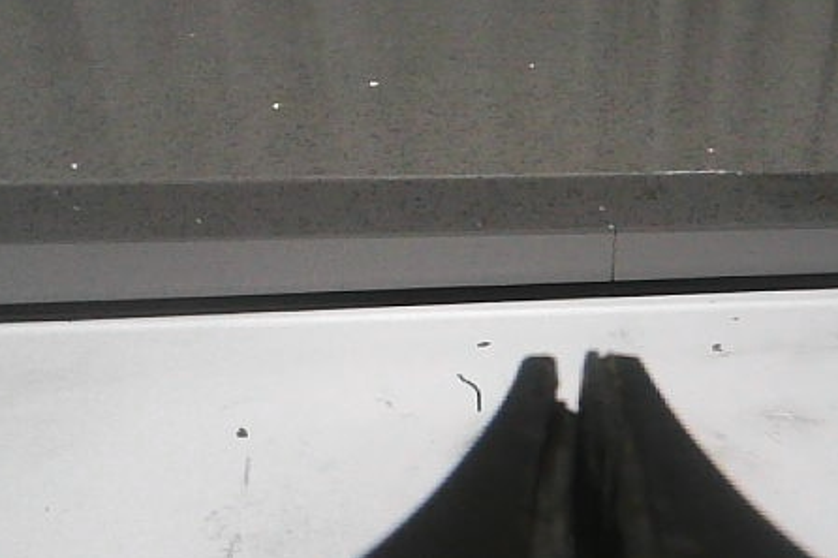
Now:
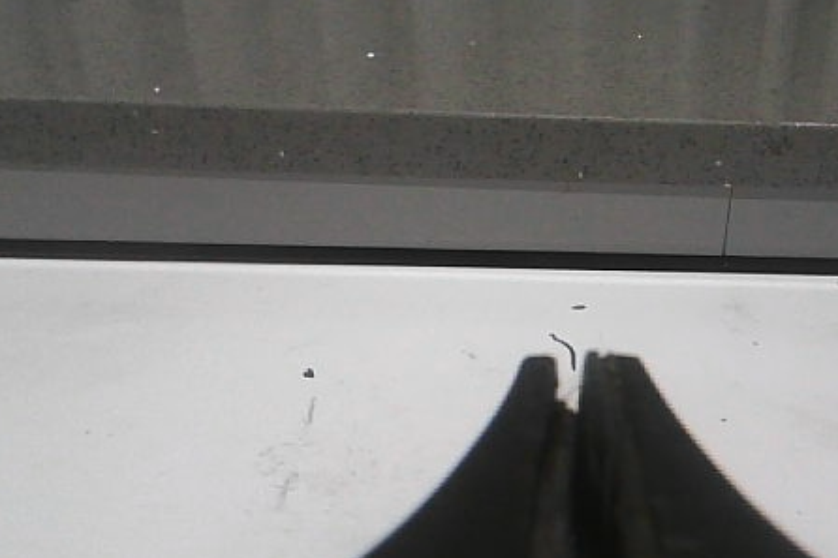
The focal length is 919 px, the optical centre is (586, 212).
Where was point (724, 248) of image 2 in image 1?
[612, 274]
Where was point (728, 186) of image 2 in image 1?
[611, 227]
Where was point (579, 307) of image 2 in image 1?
[484, 344]
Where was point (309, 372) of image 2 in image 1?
[241, 432]
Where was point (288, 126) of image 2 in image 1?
[204, 197]
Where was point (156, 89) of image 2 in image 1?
[74, 165]
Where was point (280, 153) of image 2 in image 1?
[198, 220]
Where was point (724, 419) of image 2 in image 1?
hidden
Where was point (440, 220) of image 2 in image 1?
[353, 269]
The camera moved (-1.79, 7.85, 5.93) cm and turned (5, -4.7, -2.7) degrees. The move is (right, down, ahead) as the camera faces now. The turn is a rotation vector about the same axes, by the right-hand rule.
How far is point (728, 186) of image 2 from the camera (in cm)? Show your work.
Match in image 1: (611, 227)
Lens distortion: small
Corrected for the turn = (611, 227) rotated by (-5, 4.7, 2.7) degrees = (684, 311)
Shift in y = 311 - 186 = 125 px
Pixels from centre = 311 - 212 = 99 px
Depth = (focal length * move down - pixels from centre * move ahead) / shift = (919 * 7.85 - 99 * 5.93) / 125 = (7214.15 - 587.07) / 125 = 6627.08 / 125 = 53.0 cm
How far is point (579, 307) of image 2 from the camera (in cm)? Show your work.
Match in image 1: (484, 344)
Lens distortion: small
Corrected for the turn = (484, 344) rotated by (-5, 4.7, 2.7) degrees = (551, 423)
Shift in y = 423 - 307 = 116 px
Pixels from centre = 423 - 212 = 211 px
Depth = (focal length * move down - pixels from centre * move ahead) / shift = (919 * 7.85 - 211 * 5.93) / 116 = (7214.15 - 1251.23) / 116 = 5962.92 / 116 = 51.4 cm
